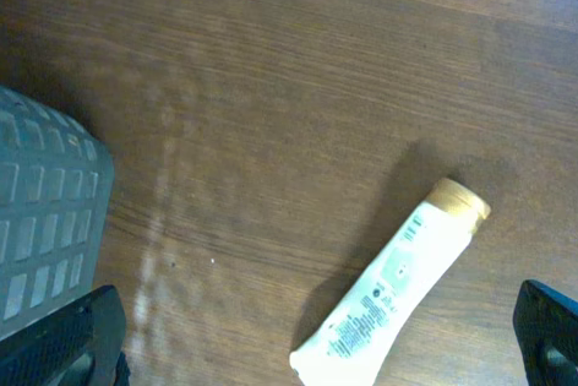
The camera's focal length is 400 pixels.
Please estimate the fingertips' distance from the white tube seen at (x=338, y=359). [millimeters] 249 millimeters
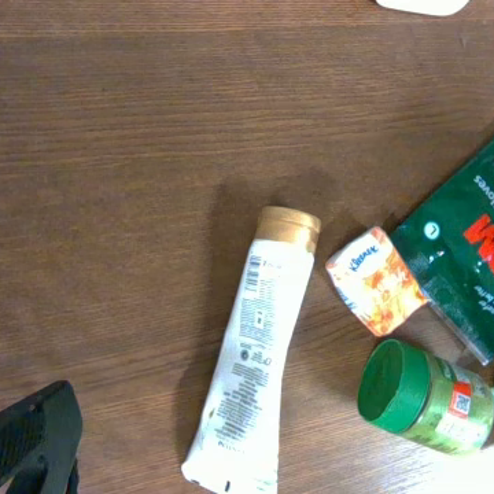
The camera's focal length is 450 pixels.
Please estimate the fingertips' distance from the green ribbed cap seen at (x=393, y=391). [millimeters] 239 millimeters
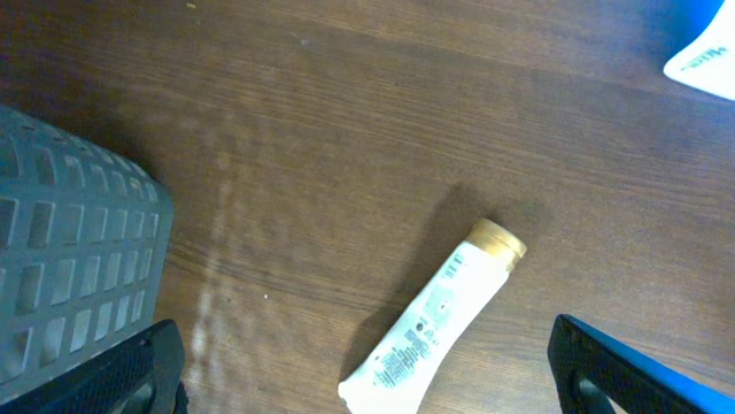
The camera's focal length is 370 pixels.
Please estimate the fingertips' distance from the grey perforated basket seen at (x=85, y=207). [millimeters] 229 millimeters
